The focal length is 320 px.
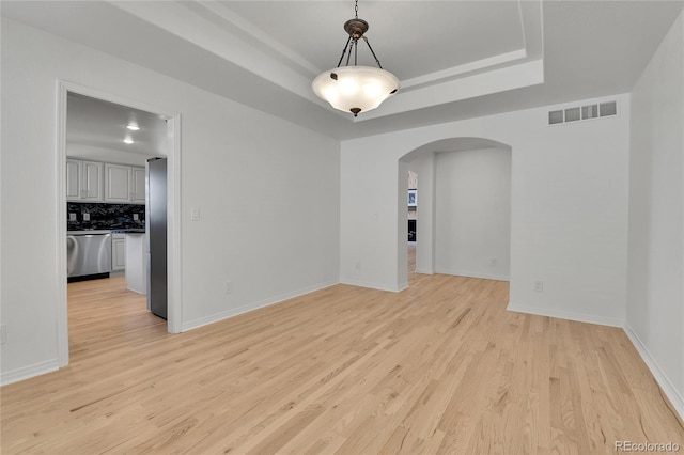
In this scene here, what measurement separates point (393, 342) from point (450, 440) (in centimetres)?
130

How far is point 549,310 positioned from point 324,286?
309 centimetres

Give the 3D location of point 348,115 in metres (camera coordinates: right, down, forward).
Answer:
(0.09, -1.51, 4.31)

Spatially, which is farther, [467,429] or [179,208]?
[179,208]

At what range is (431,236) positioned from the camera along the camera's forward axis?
644 cm

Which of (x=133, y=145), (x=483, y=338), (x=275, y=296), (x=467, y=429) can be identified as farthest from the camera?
(x=133, y=145)

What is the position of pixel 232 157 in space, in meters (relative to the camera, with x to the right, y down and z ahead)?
(-1.27, -0.81, 3.68)

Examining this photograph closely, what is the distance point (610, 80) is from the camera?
120 inches

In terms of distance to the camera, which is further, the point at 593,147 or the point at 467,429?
the point at 593,147

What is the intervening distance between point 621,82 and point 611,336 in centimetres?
247

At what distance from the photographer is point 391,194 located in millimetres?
5020

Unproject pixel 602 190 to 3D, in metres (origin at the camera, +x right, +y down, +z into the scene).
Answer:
(2.82, -0.40, 3.45)

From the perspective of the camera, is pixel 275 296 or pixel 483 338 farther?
pixel 275 296

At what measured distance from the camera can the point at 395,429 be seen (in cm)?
174

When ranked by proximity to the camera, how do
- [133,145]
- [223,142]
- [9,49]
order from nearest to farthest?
[9,49], [223,142], [133,145]

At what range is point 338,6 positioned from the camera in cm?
247

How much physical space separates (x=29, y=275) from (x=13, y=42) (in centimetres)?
160

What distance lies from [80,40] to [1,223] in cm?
145

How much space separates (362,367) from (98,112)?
457 cm

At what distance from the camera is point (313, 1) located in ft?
7.95

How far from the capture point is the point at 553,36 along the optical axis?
239cm

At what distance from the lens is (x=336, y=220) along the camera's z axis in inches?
217

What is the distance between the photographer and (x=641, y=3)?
6.48 feet
